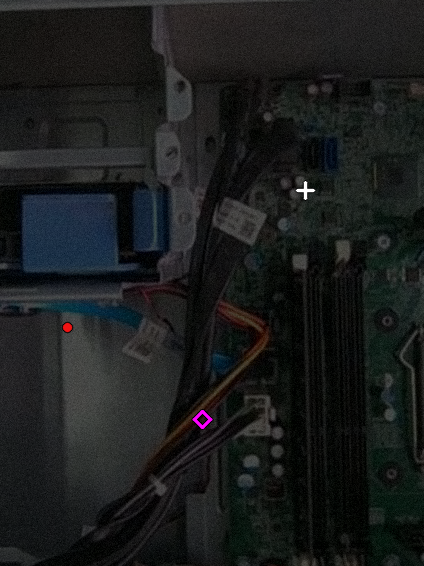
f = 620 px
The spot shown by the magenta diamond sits 256 mm from the camera.
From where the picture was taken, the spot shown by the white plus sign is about 306 mm away.
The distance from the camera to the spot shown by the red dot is 326 mm.
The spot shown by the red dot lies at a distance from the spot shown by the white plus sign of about 143 mm.
